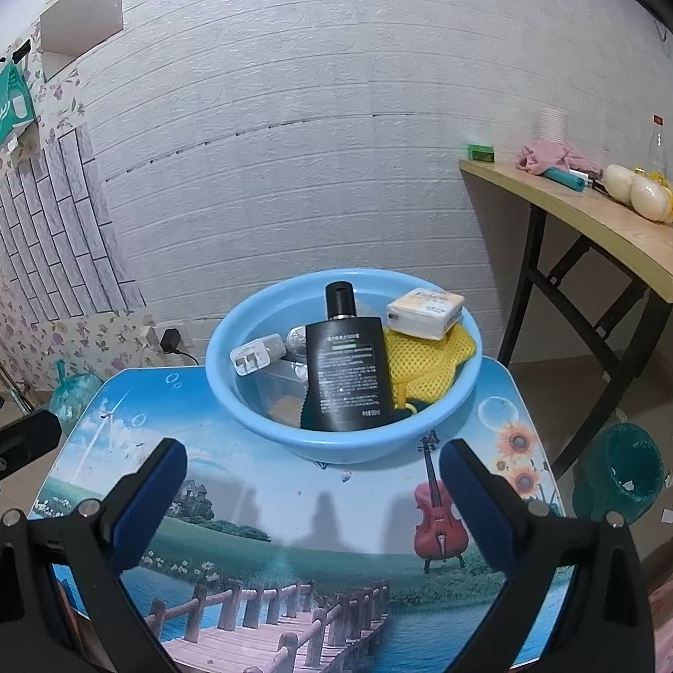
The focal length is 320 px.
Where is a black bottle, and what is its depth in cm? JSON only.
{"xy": [348, 378], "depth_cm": 22.7}
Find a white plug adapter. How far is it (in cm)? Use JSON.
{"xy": [258, 355], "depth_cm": 29.2}
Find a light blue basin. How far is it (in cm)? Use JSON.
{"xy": [343, 445], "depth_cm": 19.3}
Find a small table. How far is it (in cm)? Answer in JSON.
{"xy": [234, 544], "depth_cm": 22.9}
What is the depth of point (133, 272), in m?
0.798
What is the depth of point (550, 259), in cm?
67.1
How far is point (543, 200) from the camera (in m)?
0.320
